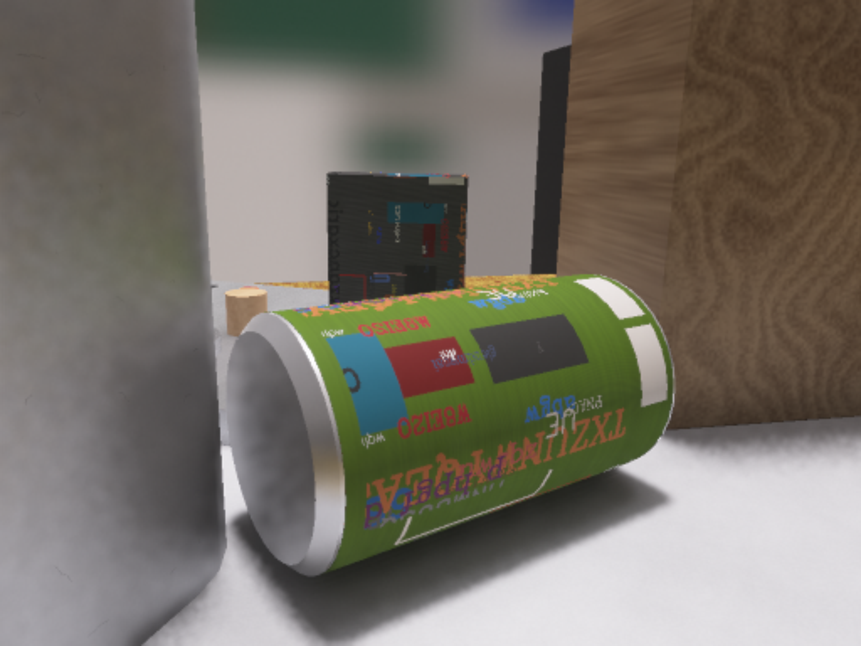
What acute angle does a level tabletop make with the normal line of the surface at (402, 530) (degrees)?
31
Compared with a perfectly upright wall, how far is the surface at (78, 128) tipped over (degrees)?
0
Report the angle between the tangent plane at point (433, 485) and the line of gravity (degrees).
7
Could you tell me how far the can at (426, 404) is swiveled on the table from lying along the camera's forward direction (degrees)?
55
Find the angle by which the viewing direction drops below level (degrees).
14
